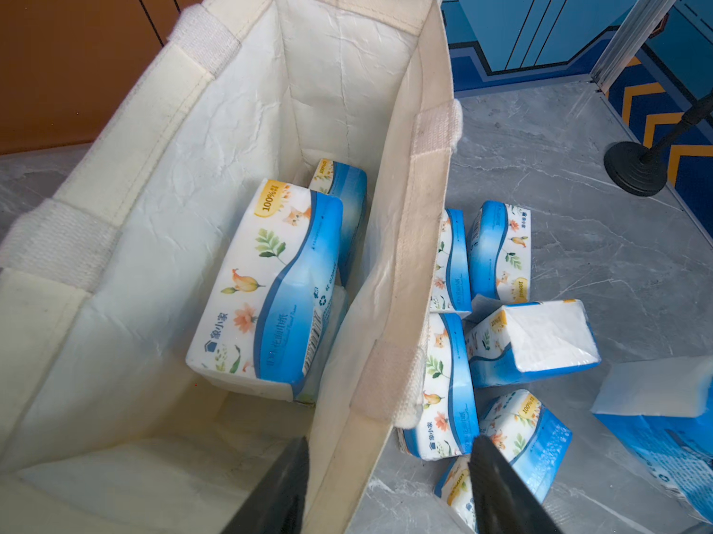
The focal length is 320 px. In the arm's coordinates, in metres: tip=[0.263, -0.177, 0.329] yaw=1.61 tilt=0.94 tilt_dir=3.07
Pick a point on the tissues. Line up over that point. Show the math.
Tissues: pixel (263, 291)
Spot straight below the gripper: (376, 450)
Gap right in the image ≈ -0.072 m
Gap up in the image ≈ 0.085 m
Image right, in the arm's axes = (cos(yaw), sin(yaw)) = (cos(1.61), sin(1.61)) = (-0.039, 0.999)
Image up, in the arm's axes = (-sin(yaw), cos(yaw)) = (-0.999, -0.039)
Move = gap right * image right + gap up * image up = -0.072 * (-0.039, 0.999) + 0.085 * (-0.999, -0.039) = (-0.082, -0.075) m
Goal = tip + move = (0.263, -0.177) + (-0.082, -0.075) = (0.181, -0.252) m
Distance to move = sqrt((-0.082)^2 + (-0.075)^2) = 0.111 m
Lined up before moving (within 0.02 m)? 0.111 >= 0.02, so no
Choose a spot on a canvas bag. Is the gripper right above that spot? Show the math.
Canvas bag: pixel (110, 270)
Spot straight below the gripper: (376, 450)
Gap right in the image ≈ -0.146 m
Gap up in the image ≈ 0.082 m
Image right, in the arm's axes = (cos(yaw), sin(yaw)) = (cos(1.61), sin(1.61)) = (-0.039, 0.999)
Image up, in the arm's axes = (-sin(yaw), cos(yaw)) = (-0.999, -0.039)
Move = gap right * image right + gap up * image up = -0.146 * (-0.039, 0.999) + 0.082 * (-0.999, -0.039) = (-0.076, -0.149) m
Goal = tip + move = (0.263, -0.177) + (-0.076, -0.149) = (0.187, -0.326) m
Distance to move = sqrt((-0.076)^2 + (-0.149)^2) = 0.167 m
Lined up (within 0.02 m)? 0.167 >= 0.02, so no
